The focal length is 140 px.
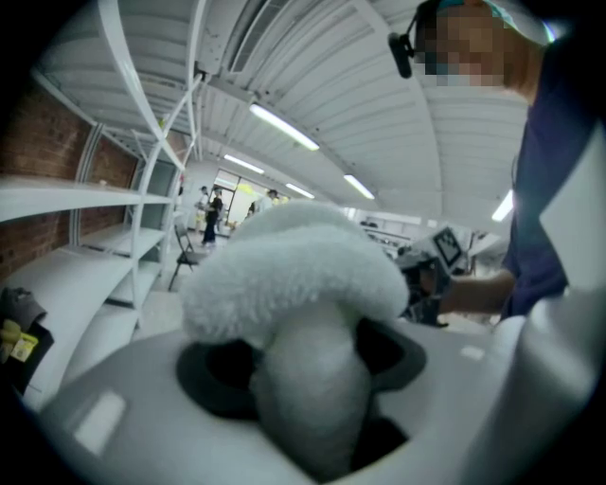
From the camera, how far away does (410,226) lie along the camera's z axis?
391.3 cm

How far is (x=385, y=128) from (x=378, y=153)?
25.78 inches

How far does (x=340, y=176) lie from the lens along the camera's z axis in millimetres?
3657

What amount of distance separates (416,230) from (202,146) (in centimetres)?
732.5

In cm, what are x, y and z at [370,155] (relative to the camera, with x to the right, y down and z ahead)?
(127.6, -168.5, 238.2)

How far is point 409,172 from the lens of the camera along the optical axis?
2.36 meters

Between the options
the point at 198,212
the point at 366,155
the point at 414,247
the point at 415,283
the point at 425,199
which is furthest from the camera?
the point at 198,212

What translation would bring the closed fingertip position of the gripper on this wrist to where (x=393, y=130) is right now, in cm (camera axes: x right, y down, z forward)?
(130.0, -171.6, 147.5)

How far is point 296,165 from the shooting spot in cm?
373.9

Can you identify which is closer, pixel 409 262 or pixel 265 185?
pixel 409 262

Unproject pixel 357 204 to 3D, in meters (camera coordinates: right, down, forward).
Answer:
(1.825, -1.333, 4.708)

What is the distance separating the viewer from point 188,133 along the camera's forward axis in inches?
45.06

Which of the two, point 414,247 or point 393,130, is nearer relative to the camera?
point 414,247

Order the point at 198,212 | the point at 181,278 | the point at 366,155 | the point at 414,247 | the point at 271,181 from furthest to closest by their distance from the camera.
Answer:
1. the point at 271,181
2. the point at 198,212
3. the point at 366,155
4. the point at 181,278
5. the point at 414,247

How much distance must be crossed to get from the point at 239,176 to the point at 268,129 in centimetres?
237.2

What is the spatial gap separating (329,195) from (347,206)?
774 millimetres

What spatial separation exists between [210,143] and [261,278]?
5.25 m

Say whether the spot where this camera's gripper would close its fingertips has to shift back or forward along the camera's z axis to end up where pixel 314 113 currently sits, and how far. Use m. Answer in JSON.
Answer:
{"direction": "forward", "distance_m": 1.664}

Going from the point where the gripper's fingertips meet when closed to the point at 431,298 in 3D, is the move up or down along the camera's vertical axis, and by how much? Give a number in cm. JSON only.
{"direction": "down", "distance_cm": 2.9}

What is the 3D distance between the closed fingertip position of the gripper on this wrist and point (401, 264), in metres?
0.19

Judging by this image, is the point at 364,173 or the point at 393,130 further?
the point at 364,173

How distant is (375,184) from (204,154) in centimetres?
533.1

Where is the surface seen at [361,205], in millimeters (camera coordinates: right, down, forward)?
(1955, -1299, 4685)

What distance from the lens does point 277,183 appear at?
4708 millimetres

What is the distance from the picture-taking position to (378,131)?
1732mm

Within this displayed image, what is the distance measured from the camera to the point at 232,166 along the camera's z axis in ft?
13.57

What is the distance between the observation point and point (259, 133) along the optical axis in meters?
2.62
